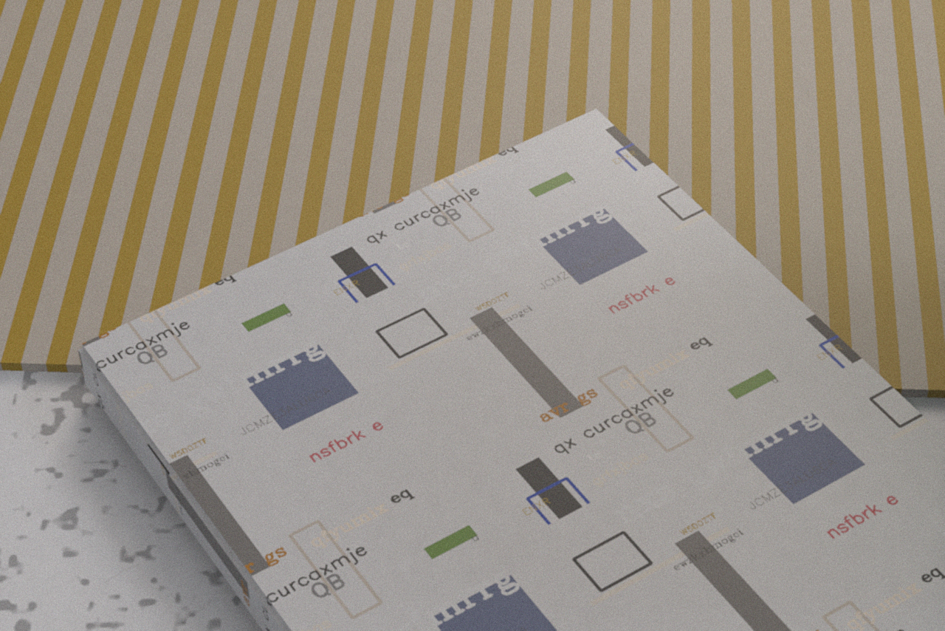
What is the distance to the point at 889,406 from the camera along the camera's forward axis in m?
0.411

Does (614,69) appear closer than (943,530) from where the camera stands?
No

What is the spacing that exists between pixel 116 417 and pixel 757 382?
0.388 ft

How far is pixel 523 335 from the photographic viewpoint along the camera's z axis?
426mm

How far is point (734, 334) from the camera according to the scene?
0.424 metres

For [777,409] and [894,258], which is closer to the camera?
[777,409]

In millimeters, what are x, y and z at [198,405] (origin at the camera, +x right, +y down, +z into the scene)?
(-50, 16, 416)

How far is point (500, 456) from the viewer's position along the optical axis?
40.5 cm

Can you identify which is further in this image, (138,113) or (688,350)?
(138,113)

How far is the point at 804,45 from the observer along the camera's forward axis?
498mm

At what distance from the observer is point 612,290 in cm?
43.3

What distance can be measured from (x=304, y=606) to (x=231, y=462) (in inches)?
1.39

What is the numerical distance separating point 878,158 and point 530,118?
73 mm

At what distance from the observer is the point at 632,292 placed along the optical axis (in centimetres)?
43.3

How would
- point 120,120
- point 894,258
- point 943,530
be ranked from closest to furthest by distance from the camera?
1. point 943,530
2. point 894,258
3. point 120,120

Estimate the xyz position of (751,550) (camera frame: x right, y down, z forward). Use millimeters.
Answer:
(48, 40, 389)

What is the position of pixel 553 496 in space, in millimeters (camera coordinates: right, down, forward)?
(14, 31, 399)

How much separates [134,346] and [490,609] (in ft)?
0.298

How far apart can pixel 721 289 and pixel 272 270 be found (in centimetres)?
8.6

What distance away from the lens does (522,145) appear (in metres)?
0.463

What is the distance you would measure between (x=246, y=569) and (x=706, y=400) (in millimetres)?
88

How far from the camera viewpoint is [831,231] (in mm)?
458

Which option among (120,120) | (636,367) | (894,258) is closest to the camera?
(636,367)
